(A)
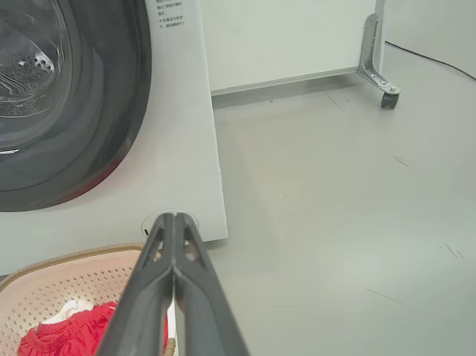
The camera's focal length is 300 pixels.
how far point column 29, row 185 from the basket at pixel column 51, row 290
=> About 18.6cm.
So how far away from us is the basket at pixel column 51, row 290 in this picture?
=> About 46.1cm.
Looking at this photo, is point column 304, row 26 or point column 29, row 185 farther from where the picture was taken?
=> Point column 304, row 26.
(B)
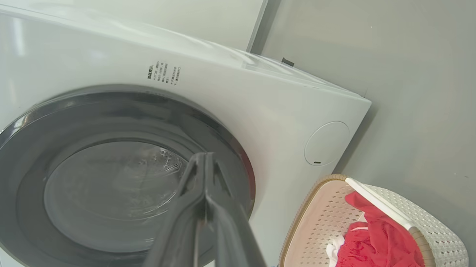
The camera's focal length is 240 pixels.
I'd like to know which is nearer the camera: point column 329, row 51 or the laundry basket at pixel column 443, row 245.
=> The laundry basket at pixel column 443, row 245.
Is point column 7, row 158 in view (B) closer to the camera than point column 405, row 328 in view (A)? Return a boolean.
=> True
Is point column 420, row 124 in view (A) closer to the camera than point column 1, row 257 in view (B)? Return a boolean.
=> False
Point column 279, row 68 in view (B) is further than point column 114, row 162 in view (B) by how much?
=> About 11.2cm.
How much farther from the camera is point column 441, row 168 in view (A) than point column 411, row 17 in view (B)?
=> 28.4cm.
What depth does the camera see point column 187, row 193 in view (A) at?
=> About 52.9cm.
